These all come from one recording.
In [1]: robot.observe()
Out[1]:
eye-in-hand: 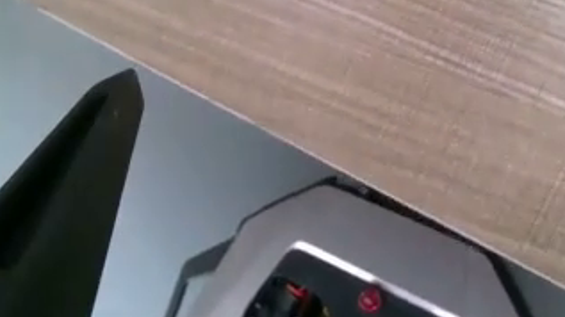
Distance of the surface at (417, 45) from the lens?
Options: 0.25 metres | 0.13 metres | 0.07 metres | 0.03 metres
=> 0.25 metres
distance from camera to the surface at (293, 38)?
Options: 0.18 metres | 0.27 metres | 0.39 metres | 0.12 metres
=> 0.27 metres
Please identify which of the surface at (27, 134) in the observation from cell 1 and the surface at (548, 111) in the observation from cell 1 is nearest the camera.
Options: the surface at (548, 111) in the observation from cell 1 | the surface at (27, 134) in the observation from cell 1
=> the surface at (548, 111) in the observation from cell 1
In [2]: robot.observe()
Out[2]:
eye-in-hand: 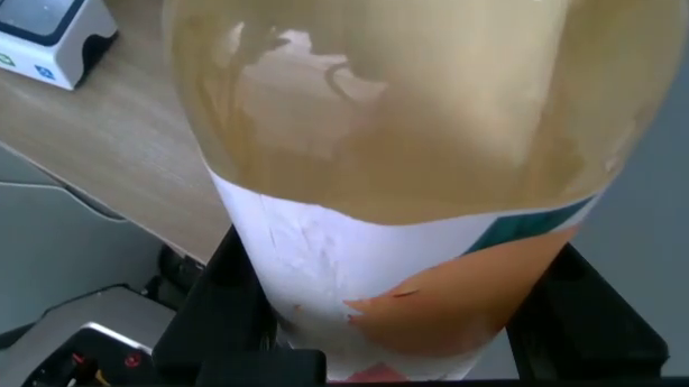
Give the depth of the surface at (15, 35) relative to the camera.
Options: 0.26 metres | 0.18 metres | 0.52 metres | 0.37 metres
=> 0.37 metres
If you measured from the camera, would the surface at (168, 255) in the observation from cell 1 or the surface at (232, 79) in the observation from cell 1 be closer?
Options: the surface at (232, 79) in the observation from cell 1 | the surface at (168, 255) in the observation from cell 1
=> the surface at (232, 79) in the observation from cell 1
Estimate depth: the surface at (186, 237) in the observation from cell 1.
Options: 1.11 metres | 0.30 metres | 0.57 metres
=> 1.11 metres
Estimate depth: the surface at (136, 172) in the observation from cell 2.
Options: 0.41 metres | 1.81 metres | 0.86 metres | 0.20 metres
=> 0.41 metres
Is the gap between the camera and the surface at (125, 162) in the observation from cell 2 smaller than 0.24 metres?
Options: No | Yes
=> No
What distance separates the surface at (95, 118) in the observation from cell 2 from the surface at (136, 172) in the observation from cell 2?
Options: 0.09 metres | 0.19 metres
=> 0.09 metres
